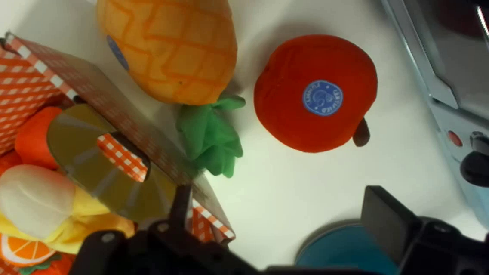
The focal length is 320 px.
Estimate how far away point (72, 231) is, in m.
0.251
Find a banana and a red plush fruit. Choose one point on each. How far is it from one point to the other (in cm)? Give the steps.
Banana: at (35, 202), depth ≈ 23.3 cm
Red plush fruit: at (316, 94), depth ≈ 19.2 cm
Offset in the image plane ≈ 20.6 cm
Depth offset = 23.3 − 19.2 = 4.1 cm
Straight-line distance = √(offset in the image plane² + depth offset²) = √(20.6² + 4.1²) = 21.0 cm
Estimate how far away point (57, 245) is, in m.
0.251
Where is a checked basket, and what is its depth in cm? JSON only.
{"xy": [2, 103], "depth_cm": 21.0}
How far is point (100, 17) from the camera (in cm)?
19.2
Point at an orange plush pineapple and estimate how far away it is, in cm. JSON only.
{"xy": [174, 47], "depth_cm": 18.1}
